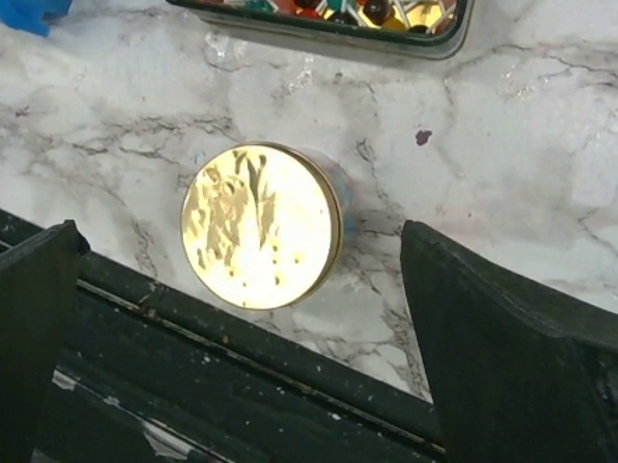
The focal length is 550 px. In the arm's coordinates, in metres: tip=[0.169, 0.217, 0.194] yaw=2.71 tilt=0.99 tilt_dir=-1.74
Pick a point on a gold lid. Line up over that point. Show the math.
Gold lid: pixel (262, 231)
Spot straight below the gripper: (342, 221)
Offset right in the picture ≈ -0.039 m
Offset up in the picture ≈ -0.005 m
Picture right, in the arm's axes = (cos(yaw), sin(yaw)) = (cos(2.71), sin(2.71)) = (-0.908, 0.418)
Picture up, in the arm's axes = (-sin(yaw), cos(yaw)) = (-0.418, -0.908)
Move = offset right × picture right + offset up × picture up = -0.039 × (-0.908, 0.418) + (-0.005) × (-0.418, -0.908) = (0.038, -0.012) m
New position = tip + move = (0.169, 0.217) + (0.038, -0.012) = (0.207, 0.205) m
Length of the move = √(0.038² + (-0.012)²) = 0.040 m
Lined up before moving (within 0.02 m)? 0.040 ≥ 0.02, so no
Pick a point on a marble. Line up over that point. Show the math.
Marble: pixel (544, 147)
Spot straight below the gripper: (342, 221)
Offset right in the picture ≈ 0.094 m
Offset up in the picture ≈ 0.035 m
Picture right, in the arm's axes = (cos(yaw), sin(yaw)) = (cos(2.71), sin(2.71)) = (-0.908, 0.418)
Picture up, in the arm's axes = (-sin(yaw), cos(yaw)) = (-0.418, -0.908)
Move = offset right × picture right + offset up × picture up = 0.094 × (-0.908, 0.418) + 0.035 × (-0.418, -0.908) = (-0.100, 0.008) m
New position = tip + move = (0.169, 0.217) + (-0.100, 0.008) = (0.069, 0.225) m
Length of the move = √((-0.100)² + 0.008²) = 0.100 m
Lined up before moving (within 0.02 m)? 0.100 ≥ 0.02, so no
